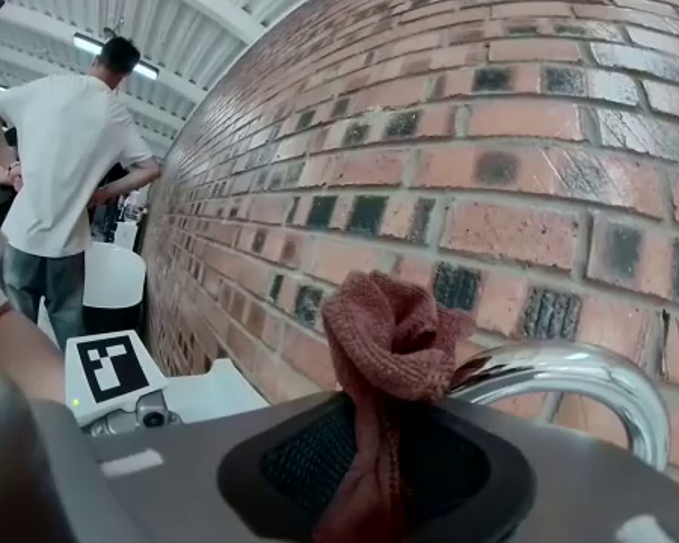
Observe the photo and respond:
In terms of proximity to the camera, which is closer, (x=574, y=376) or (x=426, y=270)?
(x=574, y=376)

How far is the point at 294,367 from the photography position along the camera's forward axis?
29.4 centimetres

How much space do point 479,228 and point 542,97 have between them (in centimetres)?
16.3

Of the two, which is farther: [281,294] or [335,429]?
[281,294]

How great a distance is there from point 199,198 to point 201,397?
71.7cm

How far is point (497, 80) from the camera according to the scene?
0.173 meters

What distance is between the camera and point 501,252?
0.509 ft

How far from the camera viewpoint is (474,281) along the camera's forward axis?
16.7cm

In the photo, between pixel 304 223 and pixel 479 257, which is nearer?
pixel 479 257

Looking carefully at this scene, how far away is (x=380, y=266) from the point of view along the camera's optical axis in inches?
9.08

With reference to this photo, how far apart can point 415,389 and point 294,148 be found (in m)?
0.434

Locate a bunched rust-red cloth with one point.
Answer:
(384, 395)

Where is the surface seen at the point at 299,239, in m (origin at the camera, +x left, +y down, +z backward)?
(0.058, -0.046, -0.329)

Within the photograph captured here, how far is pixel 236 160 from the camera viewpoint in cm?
60.3

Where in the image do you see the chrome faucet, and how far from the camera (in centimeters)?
(584, 374), 5.3 centimeters

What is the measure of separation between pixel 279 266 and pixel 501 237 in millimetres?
296

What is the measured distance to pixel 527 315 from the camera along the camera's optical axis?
0.134 meters

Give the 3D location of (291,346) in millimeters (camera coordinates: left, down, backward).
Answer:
(66, 100, -303)

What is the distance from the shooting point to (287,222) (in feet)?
1.171
